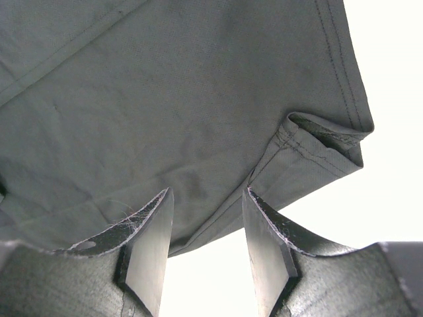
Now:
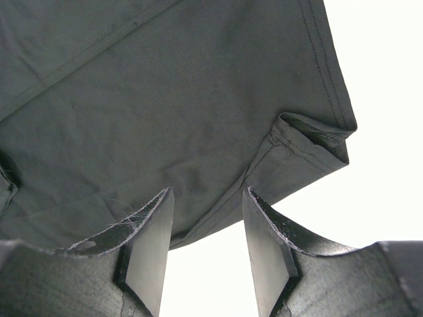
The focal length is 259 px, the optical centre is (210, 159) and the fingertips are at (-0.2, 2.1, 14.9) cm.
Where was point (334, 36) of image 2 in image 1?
[349, 23]
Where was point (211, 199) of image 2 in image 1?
[212, 204]
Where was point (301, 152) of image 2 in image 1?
[311, 156]
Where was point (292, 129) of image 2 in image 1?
[302, 130]
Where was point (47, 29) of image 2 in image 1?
[19, 21]
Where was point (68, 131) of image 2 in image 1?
[53, 135]
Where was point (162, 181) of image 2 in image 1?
[159, 187]
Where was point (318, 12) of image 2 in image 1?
out of view
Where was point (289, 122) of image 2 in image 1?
[298, 123]
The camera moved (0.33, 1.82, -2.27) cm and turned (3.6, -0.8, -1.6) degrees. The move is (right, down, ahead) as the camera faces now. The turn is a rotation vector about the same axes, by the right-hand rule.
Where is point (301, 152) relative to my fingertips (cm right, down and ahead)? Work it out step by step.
In image 1: (311, 156)
Lens distortion: small
Without the rotation = (311, 156) rotated by (-3.6, 0.8, 1.6) degrees = (315, 175)
Parallax in y = 175 − 152 = 23 px
Pixels from centre = 175 − 159 = 16 px
Depth = (focal length × move down − pixels from centre × move ahead) ÷ parallax = (259 × 1.82 − 16 × (-2.27)) ÷ 23 = (471.38 − (-36.32)) ÷ 23 = 507.7 ÷ 23 = 22.1 cm
Right of the camera = (x − centre x) × depth ÷ focal length = (301 − 210) × 22.1 ÷ 259 = 7.8 cm
Down from the camera = (y − centre y) × depth ÷ focal length = (152 − 159) × 22.1 ÷ 259 = -0.6 cm
Offset = (right, down, depth) − fingertips = (7.8, -0.6, 22.1) − (-0.2, 2.1, 14.9) = (8.0, -2.7, 7.2) cm
Between the fingers? no
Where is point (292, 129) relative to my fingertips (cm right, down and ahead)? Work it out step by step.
In image 1: (302, 130)
Lens distortion: small
Without the rotation = (302, 130) rotated by (-3.6, 0.8, 1.6) degrees = (306, 149)
Parallax in y = 149 − 129 = 20 px
Pixels from centre = 149 − 159 = -10 px
Depth = (focal length × move down − pixels from centre × move ahead) ÷ parallax = (259 × 1.82 − (-10) × (-2.27)) ÷ 20 = (471.38 − 22.7) ÷ 20 = 448.68 ÷ 20 = 22.4 cm
Right of the camera = (x − centre x) × depth ÷ focal length = (292 − 210) × 22.4 ÷ 259 = 7.1 cm
Down from the camera = (y − centre y) × depth ÷ focal length = (129 − 159) × 22.4 ÷ 259 = -2.6 cm
Offset = (right, down, depth) − fingertips = (7.1, -2.6, 22.4) − (-0.2, 2.1, 14.9) = (7.3, -4.7, 7.5) cm
Between the fingers? no
